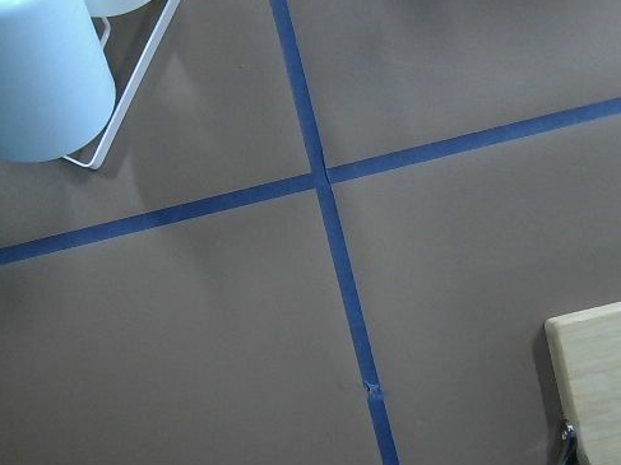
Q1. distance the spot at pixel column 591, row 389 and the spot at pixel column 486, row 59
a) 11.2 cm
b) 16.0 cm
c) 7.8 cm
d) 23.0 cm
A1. d

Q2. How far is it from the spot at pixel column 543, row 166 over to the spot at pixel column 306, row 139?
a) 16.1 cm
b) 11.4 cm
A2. a

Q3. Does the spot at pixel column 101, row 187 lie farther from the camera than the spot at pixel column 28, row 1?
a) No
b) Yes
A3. b

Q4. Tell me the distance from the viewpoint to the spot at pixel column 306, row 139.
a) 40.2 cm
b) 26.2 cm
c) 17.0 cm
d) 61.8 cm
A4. a

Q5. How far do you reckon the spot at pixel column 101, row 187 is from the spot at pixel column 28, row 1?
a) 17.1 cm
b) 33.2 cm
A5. a

